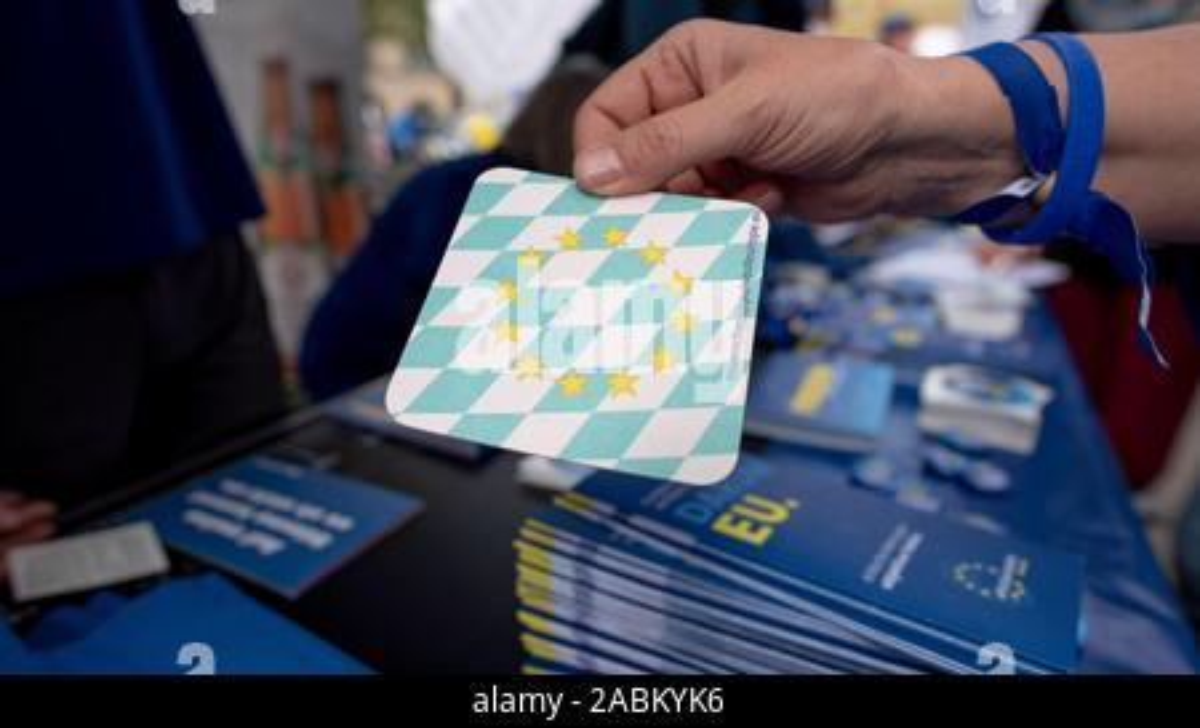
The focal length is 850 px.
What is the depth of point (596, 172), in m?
0.27
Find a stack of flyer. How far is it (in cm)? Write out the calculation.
Pixel: (782, 585)
Opposite edges: (521, 569), (1076, 601)
Apparent size = √((1076 - 521)² + (601 - 569)²) = 556 px
True size ≈ 17.4 cm
Distance = focal length · true size / apparent size = 850 · 17.4 / 556 = 26.6 cm
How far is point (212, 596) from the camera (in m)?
0.32
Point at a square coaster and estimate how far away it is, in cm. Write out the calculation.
Pixel: (590, 329)
Opposite edges: (409, 337), (753, 324)
Apparent size = √((753 - 409)² + (337 - 324)²) = 344 px
True size ≈ 9.6 cm
Distance = focal length · true size / apparent size = 850 · 9.6 / 344 = 23.7 cm
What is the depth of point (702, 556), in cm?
26.4
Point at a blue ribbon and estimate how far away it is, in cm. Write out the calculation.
Pixel: (1068, 161)
Opposite edges: (1017, 46), (1164, 366)
Apparent size = √((1164 - 1017)² + (366 - 46)²) = 352 px
True size ≈ 12.2 cm
Distance = focal length · true size / apparent size = 850 · 12.2 / 352 = 29.5 cm
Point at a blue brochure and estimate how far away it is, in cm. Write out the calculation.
Pixel: (865, 561)
Opposite edges: (588, 481), (1078, 620)
Apparent size = √((1078 - 588)² + (620 - 481)²) = 509 px
True size ≈ 16.2 cm
Distance = focal length · true size / apparent size = 850 · 16.2 / 509 = 27.1 cm
